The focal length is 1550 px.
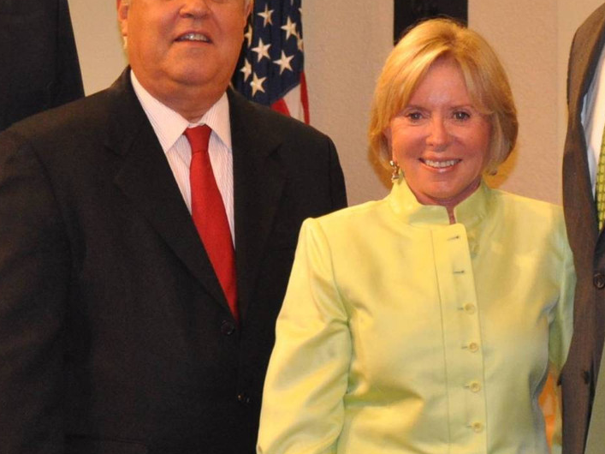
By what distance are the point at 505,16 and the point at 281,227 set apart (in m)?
2.46

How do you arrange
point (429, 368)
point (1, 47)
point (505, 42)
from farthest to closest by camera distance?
point (505, 42)
point (1, 47)
point (429, 368)

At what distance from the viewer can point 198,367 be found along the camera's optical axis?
2881 mm

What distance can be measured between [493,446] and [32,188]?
963 mm

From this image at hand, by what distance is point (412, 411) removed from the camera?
270 centimetres

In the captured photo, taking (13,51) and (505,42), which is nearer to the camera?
(13,51)

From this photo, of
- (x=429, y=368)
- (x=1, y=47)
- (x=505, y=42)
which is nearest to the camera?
(x=429, y=368)

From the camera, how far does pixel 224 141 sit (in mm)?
3100

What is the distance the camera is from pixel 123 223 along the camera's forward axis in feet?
9.63

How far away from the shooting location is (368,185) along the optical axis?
548cm

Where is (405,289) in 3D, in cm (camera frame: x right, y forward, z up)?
(18, 275, -11)

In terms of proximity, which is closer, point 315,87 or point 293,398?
point 293,398

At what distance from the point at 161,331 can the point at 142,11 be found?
2.06ft

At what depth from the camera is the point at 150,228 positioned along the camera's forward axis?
293 cm

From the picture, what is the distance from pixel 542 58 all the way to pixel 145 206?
2597 millimetres

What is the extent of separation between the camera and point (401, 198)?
9.34ft

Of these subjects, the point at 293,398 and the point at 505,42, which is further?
the point at 505,42

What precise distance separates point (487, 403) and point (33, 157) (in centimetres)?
95

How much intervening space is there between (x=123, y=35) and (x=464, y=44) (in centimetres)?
75

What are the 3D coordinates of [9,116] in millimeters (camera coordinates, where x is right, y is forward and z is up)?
(-598, 3219, 226)

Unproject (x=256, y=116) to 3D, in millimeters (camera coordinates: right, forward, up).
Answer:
(-94, 3172, 225)

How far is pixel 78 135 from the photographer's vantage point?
9.73 feet

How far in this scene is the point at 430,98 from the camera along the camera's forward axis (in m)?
2.77
